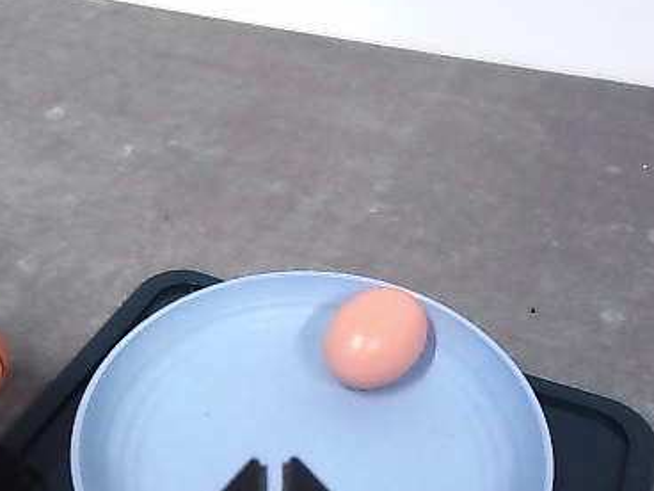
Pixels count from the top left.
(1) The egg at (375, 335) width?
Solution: About 5.3 cm
